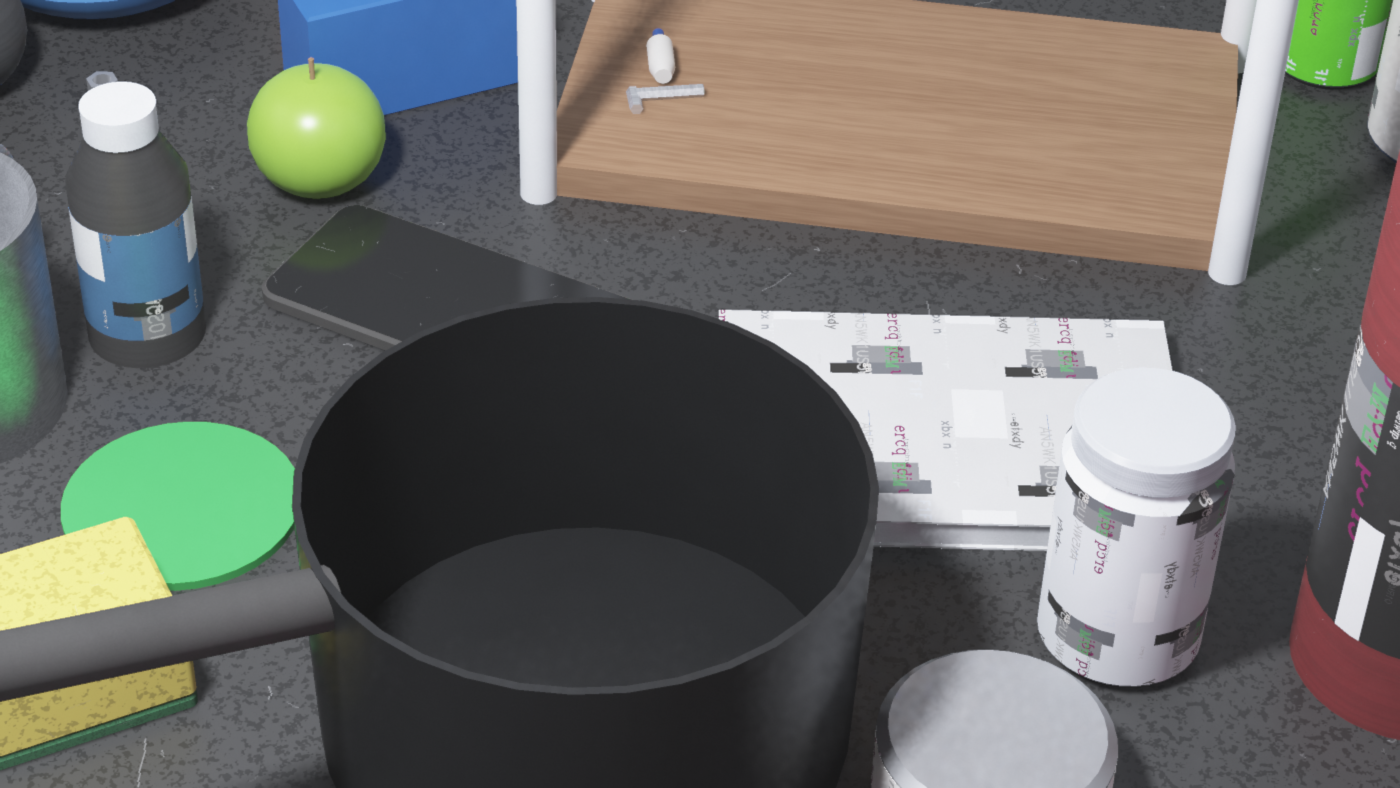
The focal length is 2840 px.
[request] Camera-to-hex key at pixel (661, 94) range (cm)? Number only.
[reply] 131.2
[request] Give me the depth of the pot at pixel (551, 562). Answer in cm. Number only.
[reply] 109.9
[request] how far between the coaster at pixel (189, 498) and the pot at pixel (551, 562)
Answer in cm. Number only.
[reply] 14.8
